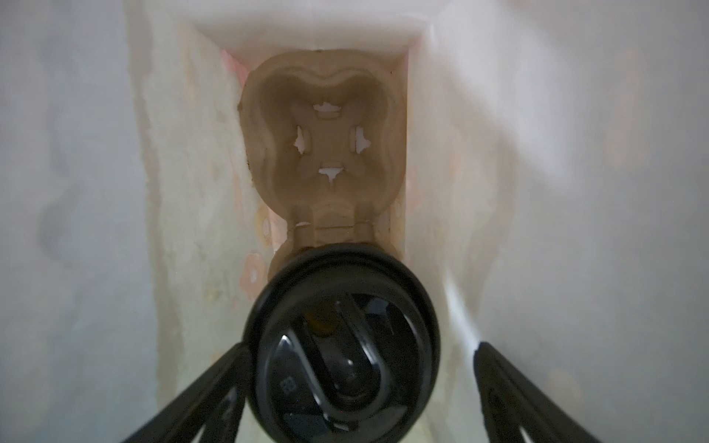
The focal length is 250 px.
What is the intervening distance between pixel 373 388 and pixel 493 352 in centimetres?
4.4

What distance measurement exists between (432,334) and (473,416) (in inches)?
4.17

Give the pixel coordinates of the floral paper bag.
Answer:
(95, 192)

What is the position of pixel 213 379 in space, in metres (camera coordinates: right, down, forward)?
(-0.041, 0.042, 0.069)

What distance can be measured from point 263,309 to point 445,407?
173 mm

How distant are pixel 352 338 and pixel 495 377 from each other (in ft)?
0.161

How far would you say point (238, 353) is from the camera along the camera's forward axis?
3.08 inches

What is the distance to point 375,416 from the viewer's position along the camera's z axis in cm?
6.3

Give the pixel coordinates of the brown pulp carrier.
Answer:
[329, 142]

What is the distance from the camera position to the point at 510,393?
7.2 cm

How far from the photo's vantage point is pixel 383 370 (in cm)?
9.4

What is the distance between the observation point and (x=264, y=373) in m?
0.086

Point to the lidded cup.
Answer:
(343, 341)

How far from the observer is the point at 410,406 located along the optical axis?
0.097 m

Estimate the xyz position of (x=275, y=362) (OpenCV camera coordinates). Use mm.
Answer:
(-30, 47, 87)

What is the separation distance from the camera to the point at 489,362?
85 mm

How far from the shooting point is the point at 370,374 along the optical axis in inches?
3.04
